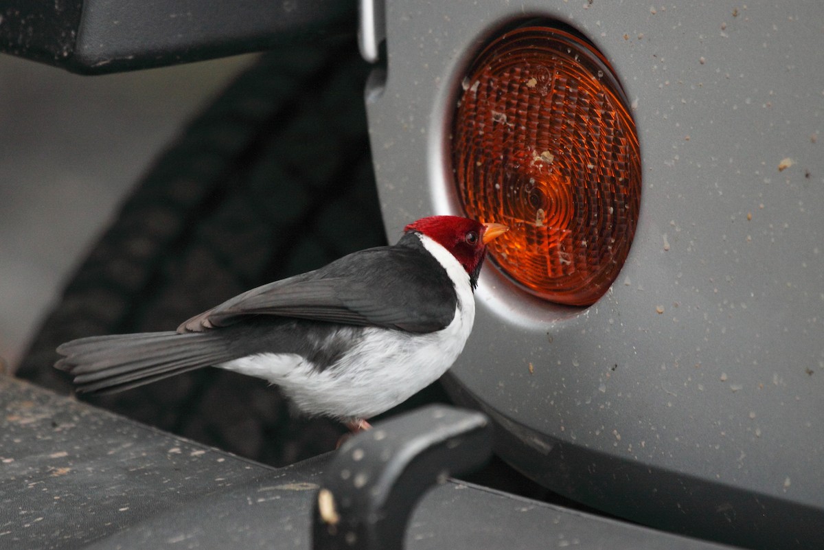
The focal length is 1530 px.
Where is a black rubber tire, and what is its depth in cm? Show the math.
Position in the image: (231, 241)
Edges: (135, 416), (339, 44)
Size in pixels = √((339 - 135)² + (416 - 44)²) = 424 px
Actual size ≈ 18.8 cm
Depth = focal length × actual size / size in pixels = 1530 × 18.8 / 424 = 67.8 cm
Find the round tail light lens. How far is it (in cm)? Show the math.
Position in the image: (551, 162)
Edges: (520, 29), (577, 303)
Size in pixels = √((577 - 520)² + (303 - 29)²) = 280 px
Actual size ≈ 8.8 cm
Depth = focal length × actual size / size in pixels = 1530 × 8.8 / 280 = 48.1 cm
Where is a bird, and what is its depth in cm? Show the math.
Position in the image: (321, 327)
Edges: (74, 380), (473, 294)
Size in pixels = √((473 - 74)² + (380 - 294)²) = 408 px
Actual size ≈ 13.8 cm
Depth = focal length × actual size / size in pixels = 1530 × 13.8 / 408 = 51.8 cm
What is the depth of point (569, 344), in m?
0.477
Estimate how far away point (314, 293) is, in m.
0.501
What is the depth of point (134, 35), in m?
0.503
